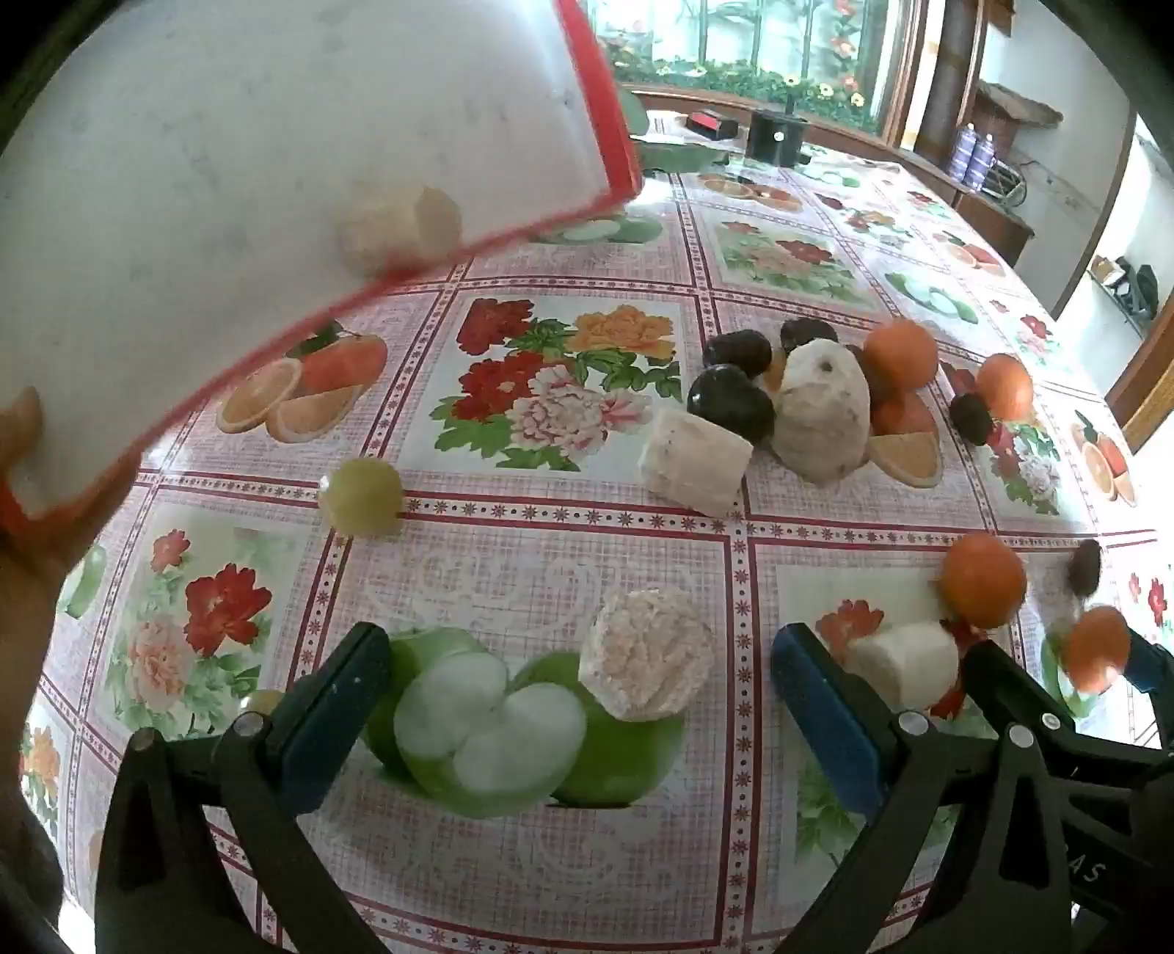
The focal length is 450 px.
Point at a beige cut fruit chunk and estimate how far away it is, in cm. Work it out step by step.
Location: (690, 461)
Opposite edges: (646, 442), (740, 481)
Span in pixels = √((740 - 646)² + (481 - 442)²) = 102 px
Real span ≈ 2.7 cm
Depth = focal length · real span / span in pixels = 450 · 2.7 / 102 = 11.9 cm
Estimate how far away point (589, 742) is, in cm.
9.7
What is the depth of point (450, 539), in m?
0.126
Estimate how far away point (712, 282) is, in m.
0.196
